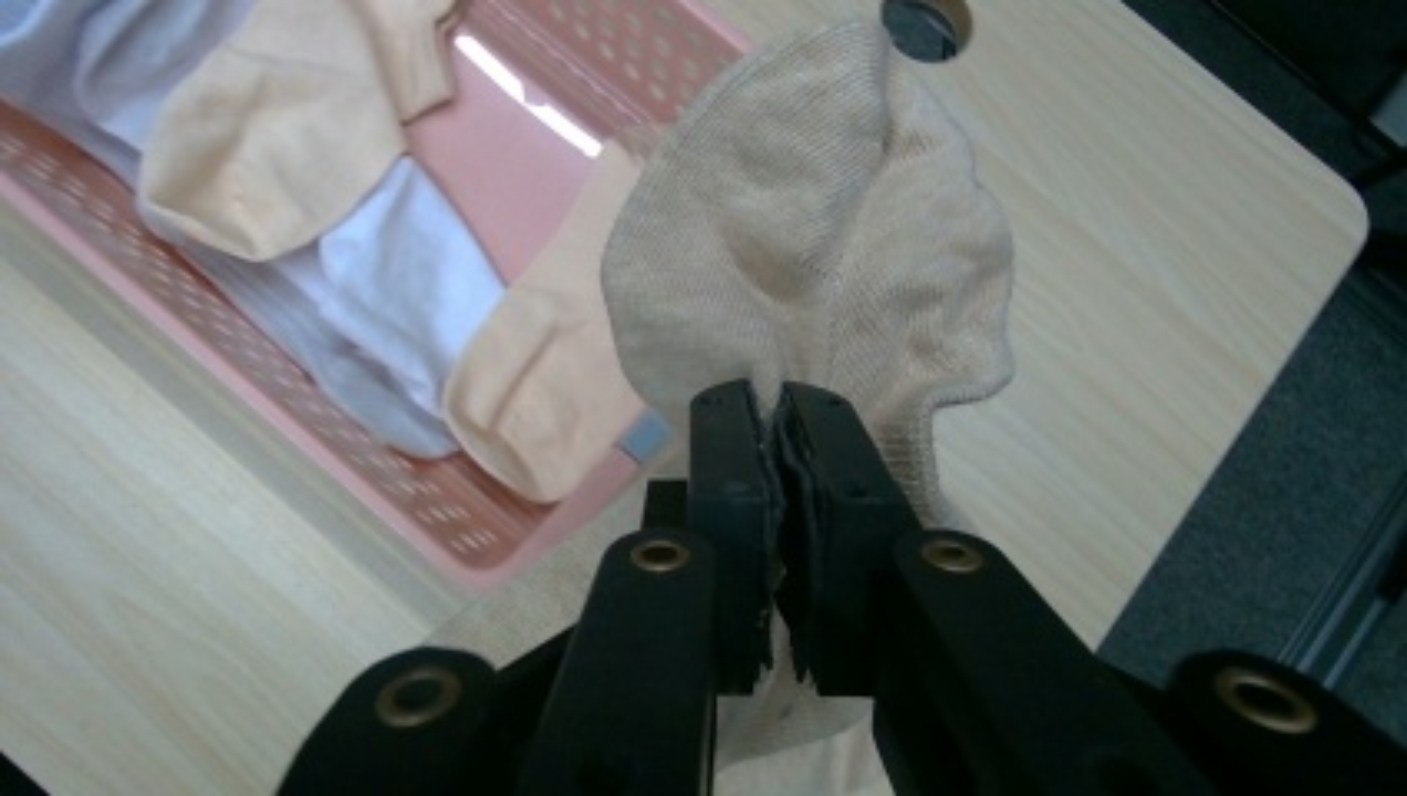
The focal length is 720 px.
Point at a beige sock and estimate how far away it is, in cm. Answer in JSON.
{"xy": [277, 144], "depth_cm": 30.2}
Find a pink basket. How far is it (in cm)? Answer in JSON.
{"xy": [612, 58], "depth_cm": 32.4}
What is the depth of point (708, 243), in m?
0.134
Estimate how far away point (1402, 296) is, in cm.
108.7
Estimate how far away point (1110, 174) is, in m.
0.365
